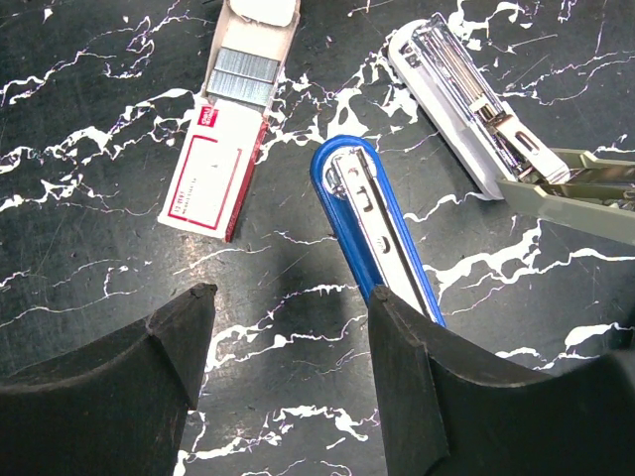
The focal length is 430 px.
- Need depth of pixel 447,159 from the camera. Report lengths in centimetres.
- Roughly 23.5 cm
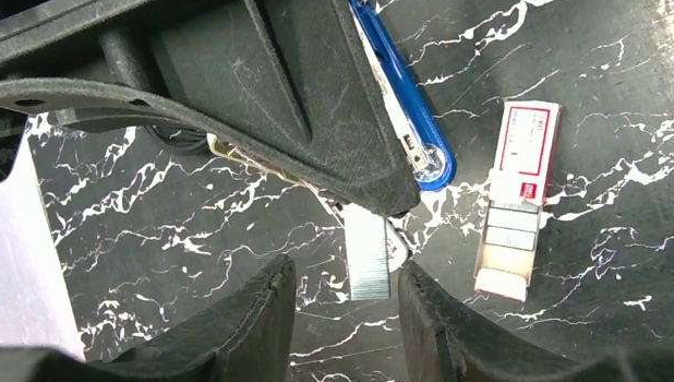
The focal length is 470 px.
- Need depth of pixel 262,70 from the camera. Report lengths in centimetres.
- Roughly 13.5 cm
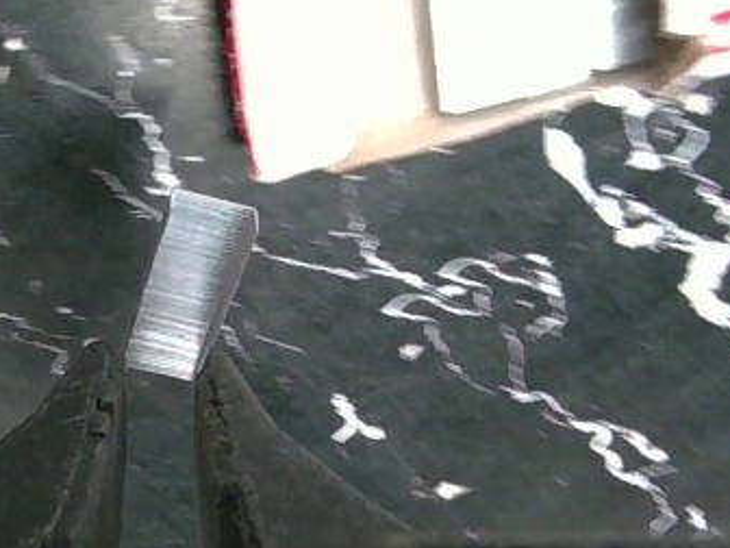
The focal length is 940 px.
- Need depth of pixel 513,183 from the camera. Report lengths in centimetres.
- Roughly 18.8 cm
